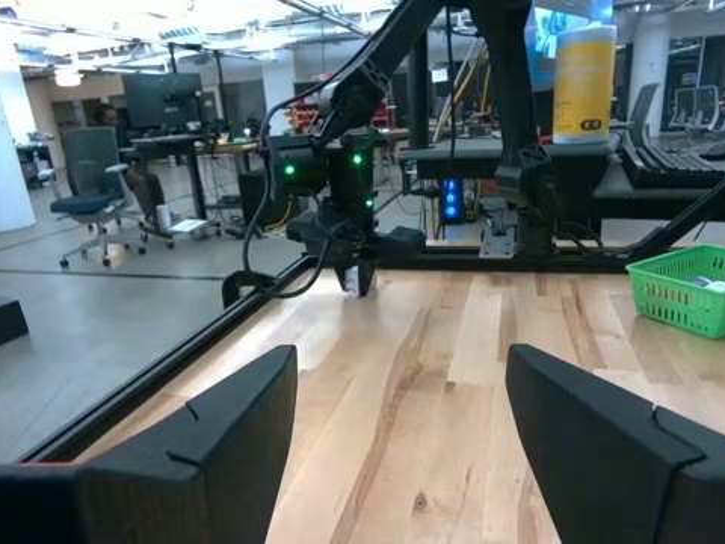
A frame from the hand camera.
**Question:** For my depth test, please say which of the point at (432, 331) and the point at (629, 349) is the farther object.
**Answer:** The point at (432, 331).

**Question:** Determine whether the point at (15, 420) is located at a distance greater than 100cm from the camera.
**Answer:** Yep.

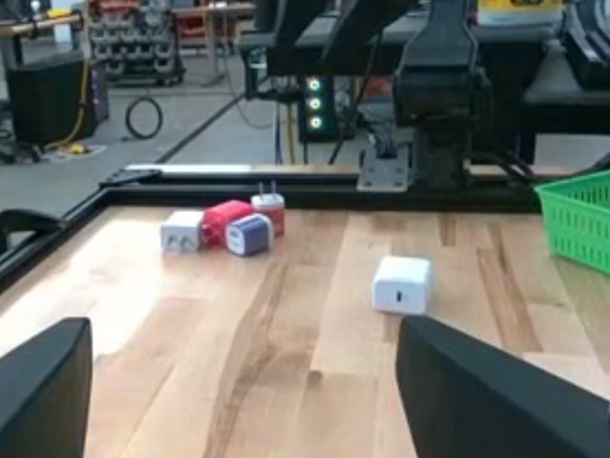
**Question:** For my depth test, please say which of the point at (340, 42) and the point at (483, 245) is the farther object.
**Answer:** The point at (483, 245).

**Question:** Determine whether the point at (161, 49) is located at a distance greater than 700cm from the camera.
**Answer:** Nope.

